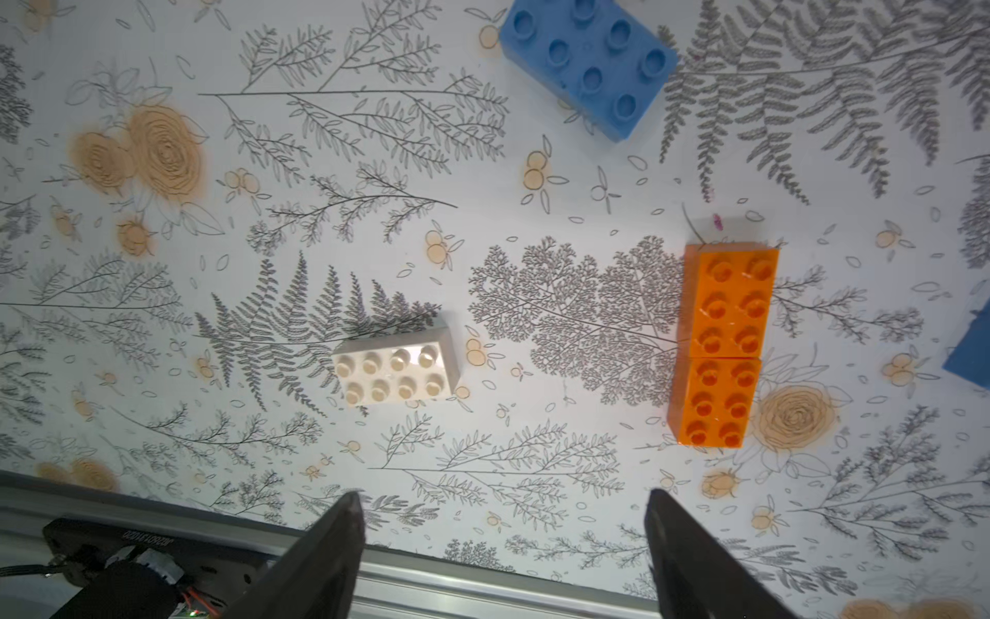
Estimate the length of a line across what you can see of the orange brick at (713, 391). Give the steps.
True span ≈ 4.4 cm
Edge pixels: (704, 446), (719, 358)
Apparent span = √((719 - 704)² + (446 - 358)²) = 89 px
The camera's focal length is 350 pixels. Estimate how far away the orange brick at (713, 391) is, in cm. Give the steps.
Distance from the camera = focal length · true span / apparent span = 350 · 4.4 / 89 = 17.3 cm
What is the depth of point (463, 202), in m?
0.174
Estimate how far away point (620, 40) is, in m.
0.130
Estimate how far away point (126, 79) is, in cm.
17.3
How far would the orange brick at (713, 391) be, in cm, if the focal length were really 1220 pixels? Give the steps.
Distance from the camera = focal length · true span / apparent span = 1220 · 4.4 / 89 = 60.3 cm
